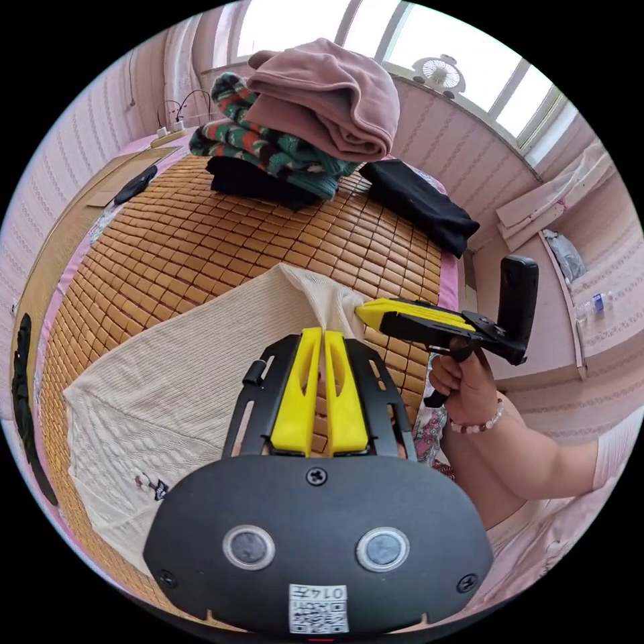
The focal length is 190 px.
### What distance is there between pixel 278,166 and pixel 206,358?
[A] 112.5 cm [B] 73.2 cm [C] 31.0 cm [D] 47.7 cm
C

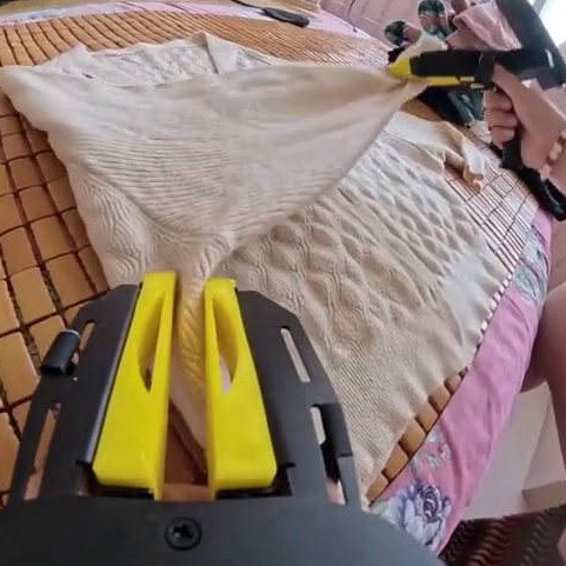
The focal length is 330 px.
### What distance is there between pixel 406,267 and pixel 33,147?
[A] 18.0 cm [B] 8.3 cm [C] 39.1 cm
C

